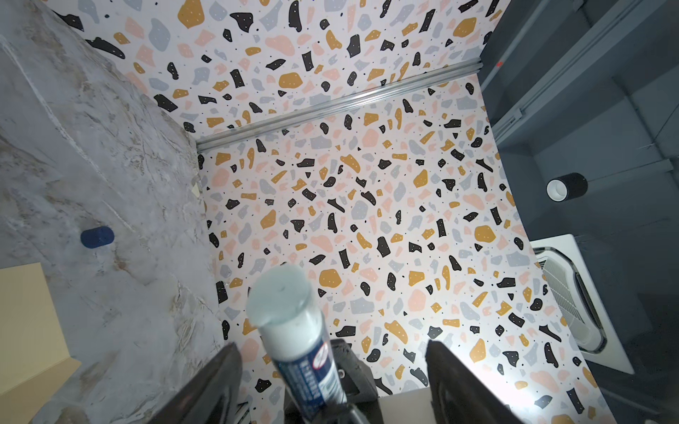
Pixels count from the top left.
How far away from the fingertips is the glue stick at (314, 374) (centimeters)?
0.9
